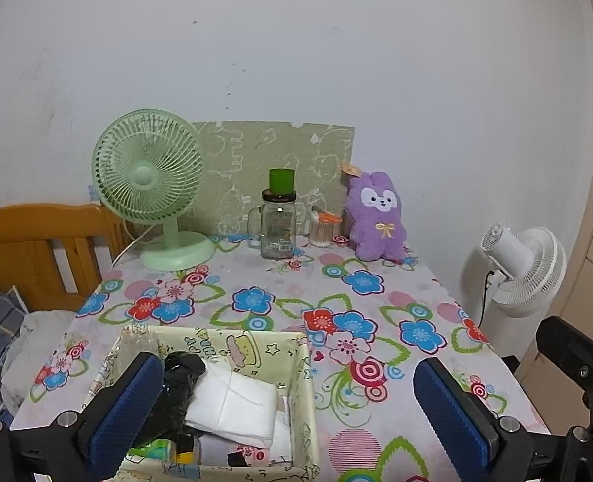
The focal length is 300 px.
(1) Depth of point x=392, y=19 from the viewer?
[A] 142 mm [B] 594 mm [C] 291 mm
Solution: B
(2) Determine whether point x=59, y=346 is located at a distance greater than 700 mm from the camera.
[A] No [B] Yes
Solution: A
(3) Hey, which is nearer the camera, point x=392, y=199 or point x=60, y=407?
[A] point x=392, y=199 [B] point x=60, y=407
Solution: B
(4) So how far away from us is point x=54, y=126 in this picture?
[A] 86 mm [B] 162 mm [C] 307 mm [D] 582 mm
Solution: D
